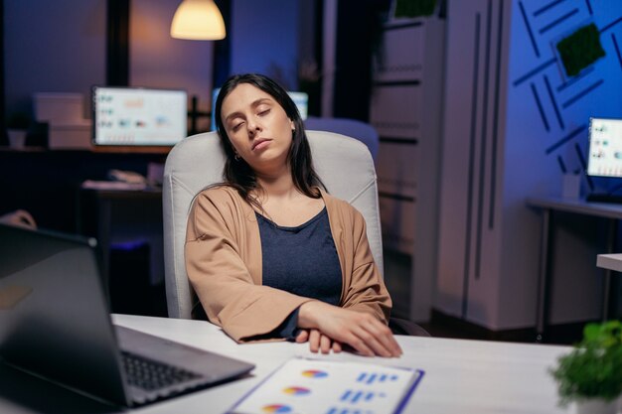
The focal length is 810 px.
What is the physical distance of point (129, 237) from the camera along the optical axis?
4.73 meters

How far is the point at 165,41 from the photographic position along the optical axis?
571cm

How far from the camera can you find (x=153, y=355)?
123 centimetres

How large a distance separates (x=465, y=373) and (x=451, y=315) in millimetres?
3544

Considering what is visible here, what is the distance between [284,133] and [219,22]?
11.0 ft

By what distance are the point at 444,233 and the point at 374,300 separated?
2.92m

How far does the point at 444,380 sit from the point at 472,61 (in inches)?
139

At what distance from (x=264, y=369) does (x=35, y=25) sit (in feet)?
15.4

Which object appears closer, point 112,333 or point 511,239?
point 112,333

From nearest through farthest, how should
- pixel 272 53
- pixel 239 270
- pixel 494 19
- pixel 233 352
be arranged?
pixel 233 352 → pixel 239 270 → pixel 494 19 → pixel 272 53

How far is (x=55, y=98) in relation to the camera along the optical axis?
16.5 feet

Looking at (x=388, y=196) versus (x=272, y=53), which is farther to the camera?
(x=272, y=53)

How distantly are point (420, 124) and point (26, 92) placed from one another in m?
2.61

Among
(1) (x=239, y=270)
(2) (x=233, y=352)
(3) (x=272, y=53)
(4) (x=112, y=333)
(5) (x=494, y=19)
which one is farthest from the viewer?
(3) (x=272, y=53)

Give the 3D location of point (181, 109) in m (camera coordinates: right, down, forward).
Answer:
(-0.81, -0.61, 5.05)

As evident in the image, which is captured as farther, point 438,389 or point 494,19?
point 494,19

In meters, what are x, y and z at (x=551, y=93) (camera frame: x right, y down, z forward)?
(1.32, -0.62, 4.42)

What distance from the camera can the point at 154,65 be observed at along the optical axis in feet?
18.7

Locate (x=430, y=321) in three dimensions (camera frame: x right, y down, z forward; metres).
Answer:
(0.71, 0.68, 4.79)

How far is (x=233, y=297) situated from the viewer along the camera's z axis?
1.61 meters

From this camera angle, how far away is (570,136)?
178 inches

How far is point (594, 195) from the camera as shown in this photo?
424 centimetres

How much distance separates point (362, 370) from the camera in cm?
123
